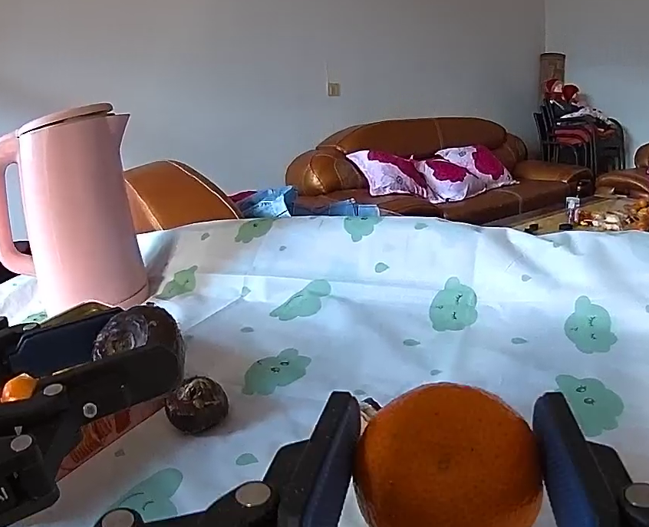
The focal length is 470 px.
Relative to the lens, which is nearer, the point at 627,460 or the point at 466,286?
the point at 627,460

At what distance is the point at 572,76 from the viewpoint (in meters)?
3.892

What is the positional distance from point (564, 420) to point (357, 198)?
7.822 ft

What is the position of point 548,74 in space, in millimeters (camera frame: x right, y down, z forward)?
(2140, -1939, 4055)

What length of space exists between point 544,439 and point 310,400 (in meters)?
0.227

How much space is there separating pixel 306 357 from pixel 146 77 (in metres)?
2.503

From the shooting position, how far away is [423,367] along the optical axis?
32.6 centimetres

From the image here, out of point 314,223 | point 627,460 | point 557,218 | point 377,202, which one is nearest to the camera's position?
point 627,460

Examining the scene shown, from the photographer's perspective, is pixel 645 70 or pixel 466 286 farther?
pixel 645 70

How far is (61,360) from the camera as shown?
17.3 cm

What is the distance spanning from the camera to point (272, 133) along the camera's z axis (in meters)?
2.857

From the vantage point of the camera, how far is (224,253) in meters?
0.547

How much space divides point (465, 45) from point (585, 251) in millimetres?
3720

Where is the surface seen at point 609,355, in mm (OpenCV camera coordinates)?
(209, 69, 299)

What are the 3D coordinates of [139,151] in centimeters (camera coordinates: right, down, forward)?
(-106.2, -61.2, 244.8)

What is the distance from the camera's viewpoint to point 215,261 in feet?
1.782

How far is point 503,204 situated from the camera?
8.667 ft

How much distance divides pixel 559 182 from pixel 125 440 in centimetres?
335.8

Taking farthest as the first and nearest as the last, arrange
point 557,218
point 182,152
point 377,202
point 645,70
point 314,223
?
point 645,70
point 182,152
point 377,202
point 557,218
point 314,223

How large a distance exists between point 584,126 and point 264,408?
4.060 meters

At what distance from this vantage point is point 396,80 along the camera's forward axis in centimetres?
325.5

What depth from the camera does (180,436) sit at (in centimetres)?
28.2

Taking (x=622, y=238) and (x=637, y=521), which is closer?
(x=637, y=521)
